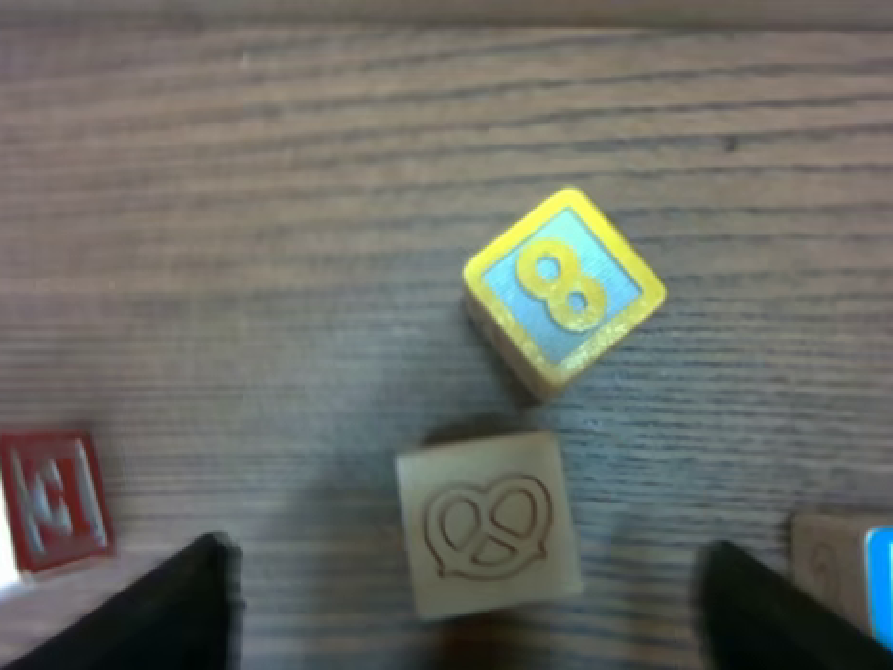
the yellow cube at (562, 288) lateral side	right
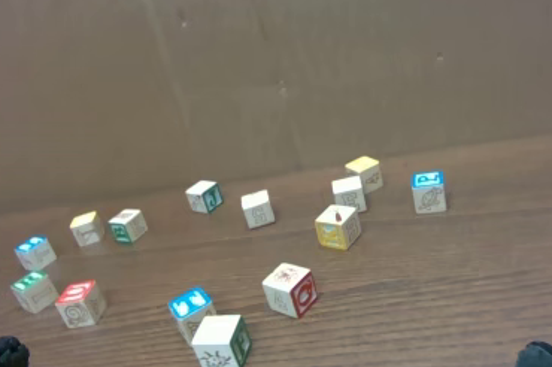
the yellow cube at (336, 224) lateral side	right
